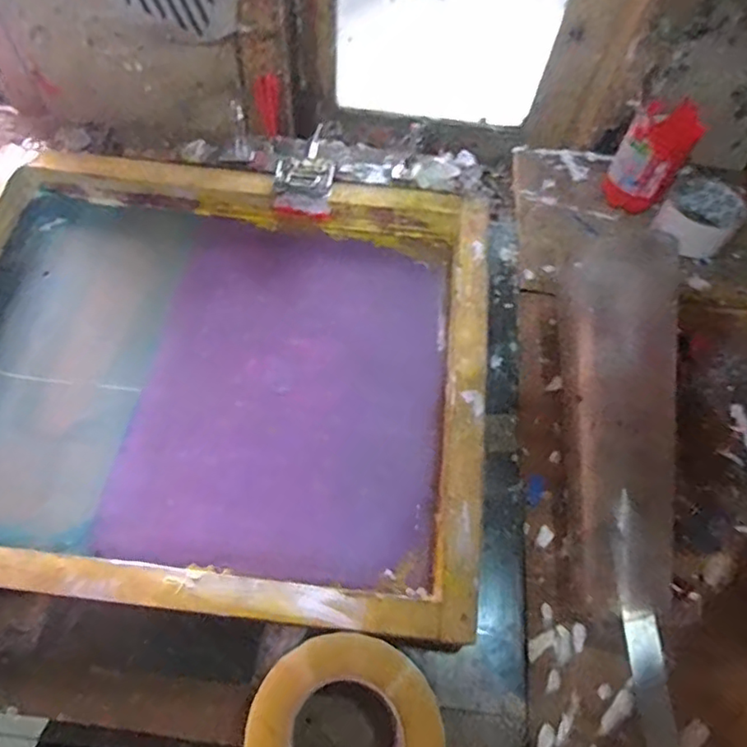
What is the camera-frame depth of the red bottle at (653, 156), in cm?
68.6
